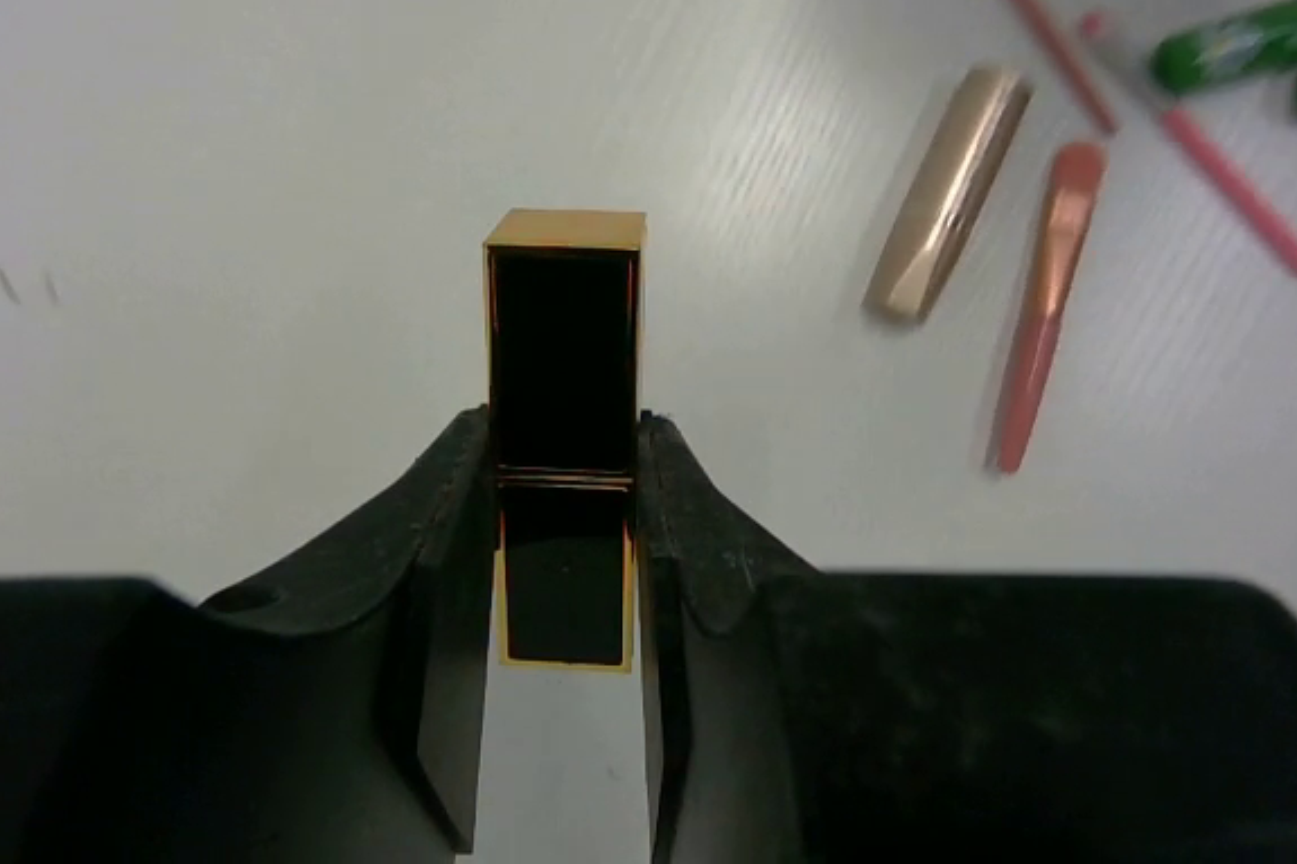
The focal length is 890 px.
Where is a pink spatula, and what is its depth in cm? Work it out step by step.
Position in the image: (1036, 332)
Edge pixels: (997, 463), (1085, 143)
Size in pixels = sqrt((1085 - 997)^2 + (463 - 143)^2) = 332 px
Actual size: about 10.5 cm
Depth = focal length * actual size / size in pixels = 890 * 10.5 / 332 = 28.1 cm
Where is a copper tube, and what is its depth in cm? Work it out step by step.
Position in the image: (948, 195)
Edge pixels: (890, 318), (1004, 67)
Size in pixels = sqrt((1004 - 890)^2 + (318 - 67)^2) = 276 px
Actual size: about 8.4 cm
Depth = focal length * actual size / size in pixels = 890 * 8.4 / 276 = 27.1 cm
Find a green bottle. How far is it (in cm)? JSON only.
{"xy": [1234, 41], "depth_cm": 25.9}
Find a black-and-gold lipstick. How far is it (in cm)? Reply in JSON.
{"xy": [565, 357], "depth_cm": 13.0}
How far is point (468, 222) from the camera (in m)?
0.30
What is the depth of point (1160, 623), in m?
0.03
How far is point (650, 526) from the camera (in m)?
0.10
